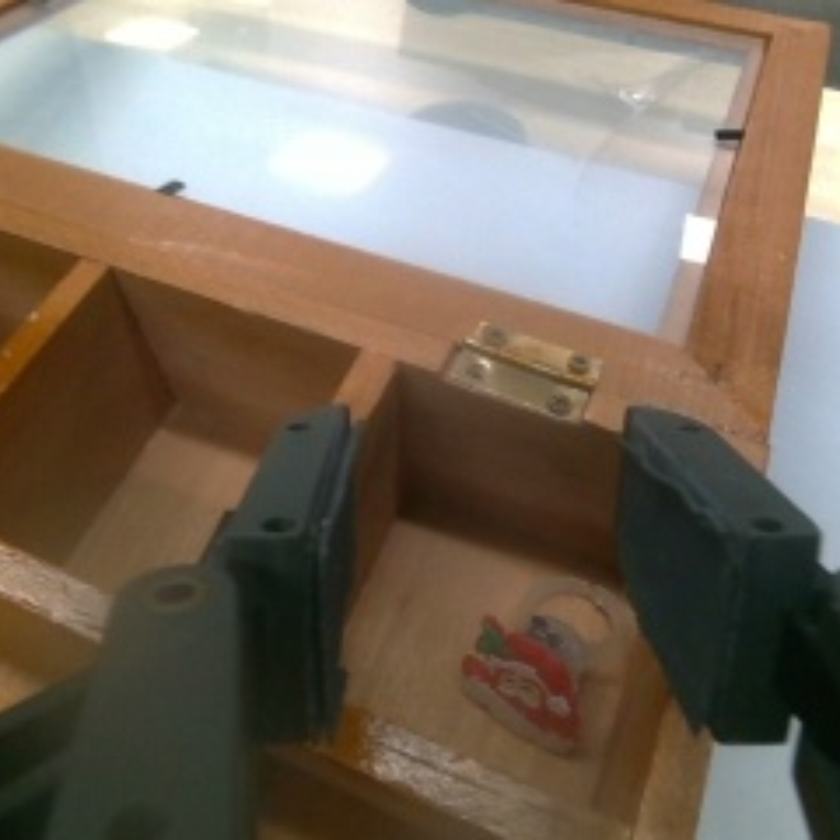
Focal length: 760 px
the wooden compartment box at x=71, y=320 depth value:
0.144 m
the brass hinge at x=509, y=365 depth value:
0.136 m
